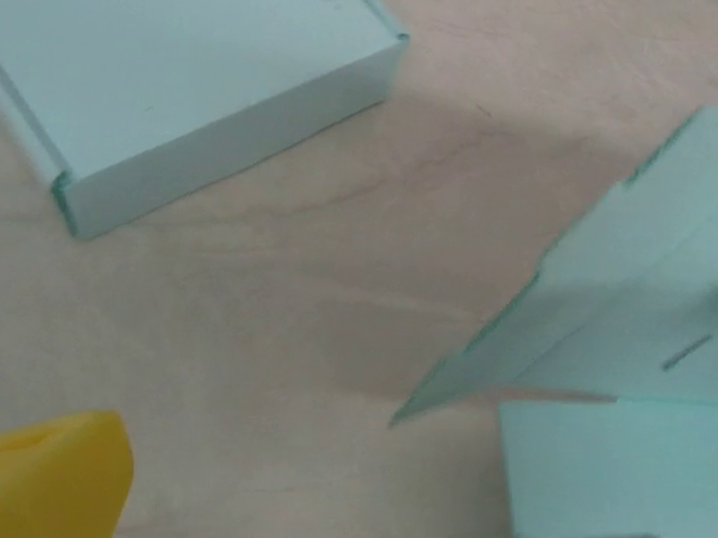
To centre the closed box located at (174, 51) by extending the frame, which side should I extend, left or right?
left
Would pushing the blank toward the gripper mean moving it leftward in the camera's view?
yes
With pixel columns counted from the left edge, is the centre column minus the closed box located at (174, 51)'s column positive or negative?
positive
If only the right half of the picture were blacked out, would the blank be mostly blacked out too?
yes
